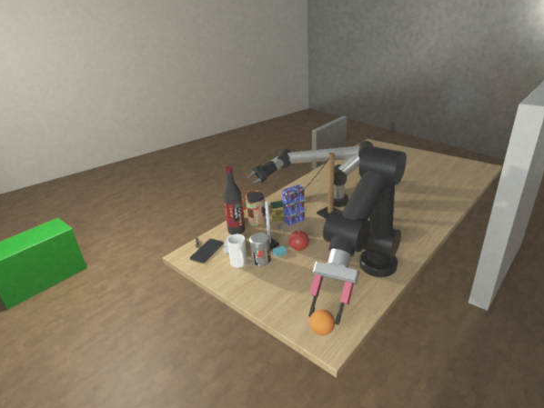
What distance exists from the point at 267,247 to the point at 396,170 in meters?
0.551

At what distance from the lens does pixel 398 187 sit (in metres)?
1.910

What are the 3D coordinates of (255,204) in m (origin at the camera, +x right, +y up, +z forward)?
(-0.073, -0.004, 1.613)

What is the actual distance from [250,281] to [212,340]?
76.6 centimetres

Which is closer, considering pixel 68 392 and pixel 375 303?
pixel 375 303

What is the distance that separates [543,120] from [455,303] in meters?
1.050

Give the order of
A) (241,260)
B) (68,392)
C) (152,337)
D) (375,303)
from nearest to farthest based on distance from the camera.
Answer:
(375,303), (241,260), (68,392), (152,337)

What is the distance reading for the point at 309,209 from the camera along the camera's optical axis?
1774mm

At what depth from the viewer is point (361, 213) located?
1.119 metres

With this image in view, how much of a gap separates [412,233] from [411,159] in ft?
2.599

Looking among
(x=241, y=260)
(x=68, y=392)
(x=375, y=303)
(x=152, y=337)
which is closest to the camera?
(x=375, y=303)

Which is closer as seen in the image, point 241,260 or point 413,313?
point 241,260

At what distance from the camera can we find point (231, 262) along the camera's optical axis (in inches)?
56.38

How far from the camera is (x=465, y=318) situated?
1.972m

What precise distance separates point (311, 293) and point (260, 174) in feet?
2.742

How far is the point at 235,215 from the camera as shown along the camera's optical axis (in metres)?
1.576

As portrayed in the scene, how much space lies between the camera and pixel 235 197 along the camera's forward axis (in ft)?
5.045

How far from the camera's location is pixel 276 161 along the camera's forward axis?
185.2cm

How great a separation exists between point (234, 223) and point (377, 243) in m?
0.607

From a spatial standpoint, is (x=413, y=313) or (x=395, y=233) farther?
(x=413, y=313)

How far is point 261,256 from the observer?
139.9cm

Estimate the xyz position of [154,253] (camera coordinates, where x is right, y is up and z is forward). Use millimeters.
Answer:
(-831, -346, 2654)

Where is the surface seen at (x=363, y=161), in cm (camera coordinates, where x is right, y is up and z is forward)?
(27.6, 12.9, 113.1)
